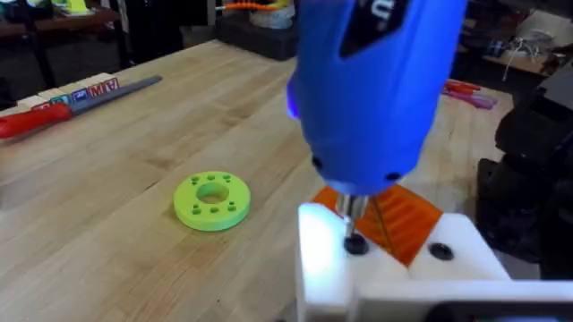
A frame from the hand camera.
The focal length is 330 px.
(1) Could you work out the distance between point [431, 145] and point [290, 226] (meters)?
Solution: 0.332 meters.
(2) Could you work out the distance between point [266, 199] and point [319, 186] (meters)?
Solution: 0.079 meters.
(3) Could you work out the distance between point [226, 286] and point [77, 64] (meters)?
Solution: 2.928 meters.
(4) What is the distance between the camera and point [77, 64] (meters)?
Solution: 2.595 meters.
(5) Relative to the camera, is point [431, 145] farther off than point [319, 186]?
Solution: Yes.
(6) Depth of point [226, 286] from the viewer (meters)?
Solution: 0.311 meters.
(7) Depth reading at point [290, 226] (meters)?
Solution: 0.381 meters.
